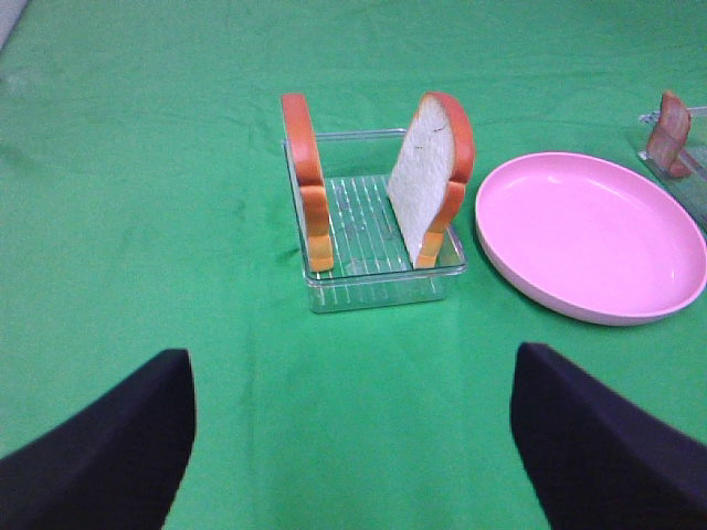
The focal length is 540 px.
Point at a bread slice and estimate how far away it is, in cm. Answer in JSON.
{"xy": [431, 176], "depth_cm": 45.6}
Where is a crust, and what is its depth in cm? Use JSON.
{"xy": [465, 149], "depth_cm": 41.2}
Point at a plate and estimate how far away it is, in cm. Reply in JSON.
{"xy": [588, 237], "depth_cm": 53.3}
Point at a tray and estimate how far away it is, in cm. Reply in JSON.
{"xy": [371, 275], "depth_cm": 42.4}
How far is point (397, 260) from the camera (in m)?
0.499
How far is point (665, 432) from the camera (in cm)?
8.2
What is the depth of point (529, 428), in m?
0.111
